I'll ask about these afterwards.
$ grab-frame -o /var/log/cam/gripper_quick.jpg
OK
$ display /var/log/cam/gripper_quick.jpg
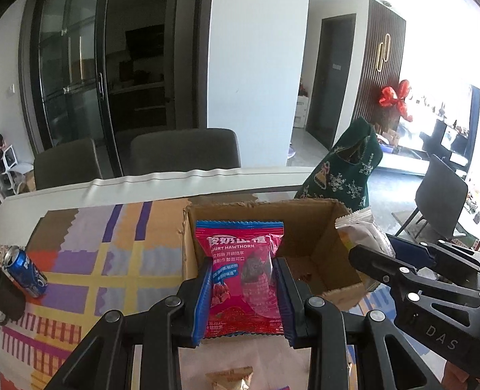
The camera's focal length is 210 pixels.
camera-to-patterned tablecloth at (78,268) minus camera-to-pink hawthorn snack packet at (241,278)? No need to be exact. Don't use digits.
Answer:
twenty-one centimetres
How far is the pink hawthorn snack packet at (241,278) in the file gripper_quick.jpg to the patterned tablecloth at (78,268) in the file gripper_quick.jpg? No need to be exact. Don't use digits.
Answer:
forty-two centimetres
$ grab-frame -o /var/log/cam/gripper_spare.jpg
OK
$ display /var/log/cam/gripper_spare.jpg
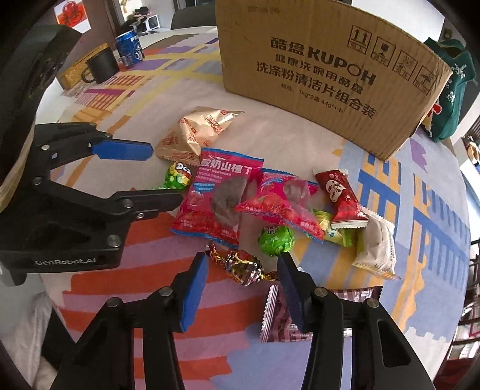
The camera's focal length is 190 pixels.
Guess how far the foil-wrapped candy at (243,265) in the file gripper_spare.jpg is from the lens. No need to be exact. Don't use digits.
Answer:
twelve centimetres
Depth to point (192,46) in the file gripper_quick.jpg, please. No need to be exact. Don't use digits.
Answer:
one hundred five centimetres
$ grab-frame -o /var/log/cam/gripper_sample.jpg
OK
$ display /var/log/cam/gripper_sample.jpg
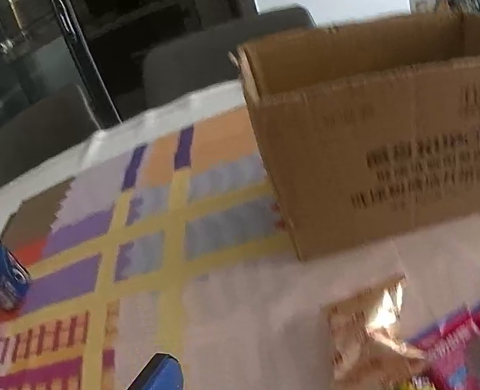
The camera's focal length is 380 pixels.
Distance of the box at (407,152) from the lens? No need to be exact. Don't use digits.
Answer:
twenty-four centimetres
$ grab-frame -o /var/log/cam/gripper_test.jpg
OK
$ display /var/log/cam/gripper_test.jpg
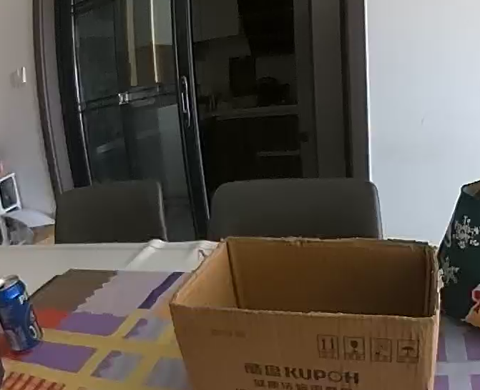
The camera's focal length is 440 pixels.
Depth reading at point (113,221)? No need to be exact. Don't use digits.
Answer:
one hundred fourteen centimetres
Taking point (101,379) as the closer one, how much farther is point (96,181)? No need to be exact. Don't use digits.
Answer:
one hundred sixty-six centimetres
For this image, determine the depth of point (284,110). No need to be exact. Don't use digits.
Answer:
three hundred twelve centimetres
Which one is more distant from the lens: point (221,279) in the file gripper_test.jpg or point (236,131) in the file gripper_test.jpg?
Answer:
point (236,131) in the file gripper_test.jpg
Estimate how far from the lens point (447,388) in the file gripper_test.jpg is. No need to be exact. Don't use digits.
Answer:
thirty-nine centimetres
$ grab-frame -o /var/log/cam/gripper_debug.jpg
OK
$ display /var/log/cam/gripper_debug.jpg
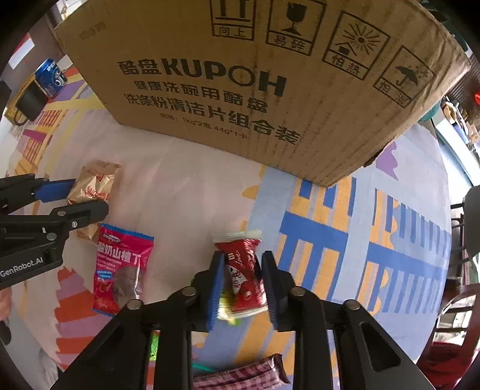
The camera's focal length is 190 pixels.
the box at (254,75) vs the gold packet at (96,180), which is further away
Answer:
the gold packet
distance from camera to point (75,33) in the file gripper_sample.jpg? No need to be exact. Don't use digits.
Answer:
one hundred thirty-eight centimetres
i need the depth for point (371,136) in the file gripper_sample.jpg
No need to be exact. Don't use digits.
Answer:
twenty-three centimetres
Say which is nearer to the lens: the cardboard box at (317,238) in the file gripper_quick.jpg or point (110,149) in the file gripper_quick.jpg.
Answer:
the cardboard box at (317,238) in the file gripper_quick.jpg
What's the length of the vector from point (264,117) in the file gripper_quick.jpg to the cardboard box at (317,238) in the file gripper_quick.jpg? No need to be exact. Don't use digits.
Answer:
one hundred fifteen centimetres
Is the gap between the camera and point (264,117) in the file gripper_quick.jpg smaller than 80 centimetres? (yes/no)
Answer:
no
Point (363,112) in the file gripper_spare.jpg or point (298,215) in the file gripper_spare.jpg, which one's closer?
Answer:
point (298,215) in the file gripper_spare.jpg
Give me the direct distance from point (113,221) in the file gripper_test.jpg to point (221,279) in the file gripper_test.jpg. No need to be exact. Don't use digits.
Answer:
seventy-three centimetres
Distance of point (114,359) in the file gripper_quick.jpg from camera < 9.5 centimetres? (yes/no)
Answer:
yes
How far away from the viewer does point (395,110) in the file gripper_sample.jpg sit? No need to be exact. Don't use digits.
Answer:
twenty-two centimetres
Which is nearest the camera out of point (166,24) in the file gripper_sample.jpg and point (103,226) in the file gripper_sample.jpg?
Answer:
point (103,226) in the file gripper_sample.jpg
